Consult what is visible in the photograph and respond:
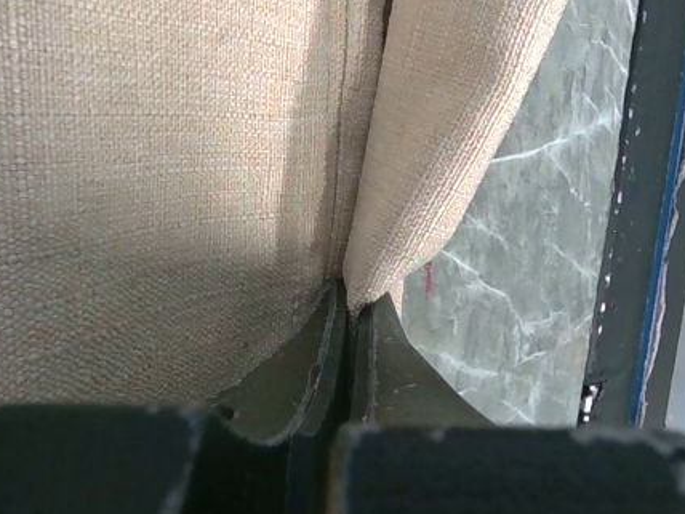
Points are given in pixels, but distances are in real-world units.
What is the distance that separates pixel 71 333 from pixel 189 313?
0.023m

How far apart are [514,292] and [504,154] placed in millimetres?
53

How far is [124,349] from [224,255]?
26 millimetres

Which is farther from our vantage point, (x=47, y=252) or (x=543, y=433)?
(x=47, y=252)

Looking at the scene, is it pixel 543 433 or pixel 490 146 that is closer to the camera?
pixel 543 433

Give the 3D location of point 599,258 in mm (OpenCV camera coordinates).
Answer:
(116, 1, 277)

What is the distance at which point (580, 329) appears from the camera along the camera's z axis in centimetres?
27.8

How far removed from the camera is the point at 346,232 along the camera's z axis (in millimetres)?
148

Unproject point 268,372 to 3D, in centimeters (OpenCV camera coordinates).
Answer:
(-1.1, 1.7, 9.5)

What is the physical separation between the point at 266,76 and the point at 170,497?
0.328 ft

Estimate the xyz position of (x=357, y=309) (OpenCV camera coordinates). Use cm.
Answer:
(0.3, 1.1, 12.9)

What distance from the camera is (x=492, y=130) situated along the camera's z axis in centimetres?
12.0

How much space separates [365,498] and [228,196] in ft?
0.314

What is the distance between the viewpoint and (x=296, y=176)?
0.441 feet

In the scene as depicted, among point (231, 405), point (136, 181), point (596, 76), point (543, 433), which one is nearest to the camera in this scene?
point (543, 433)

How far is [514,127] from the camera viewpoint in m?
0.206

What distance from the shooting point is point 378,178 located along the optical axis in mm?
135

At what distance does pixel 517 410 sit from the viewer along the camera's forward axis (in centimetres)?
24.9

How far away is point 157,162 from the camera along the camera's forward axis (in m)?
0.108

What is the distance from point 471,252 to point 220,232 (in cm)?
10.4

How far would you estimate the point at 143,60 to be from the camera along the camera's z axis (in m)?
0.102

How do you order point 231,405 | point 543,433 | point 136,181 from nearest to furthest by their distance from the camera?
point 543,433 < point 231,405 < point 136,181
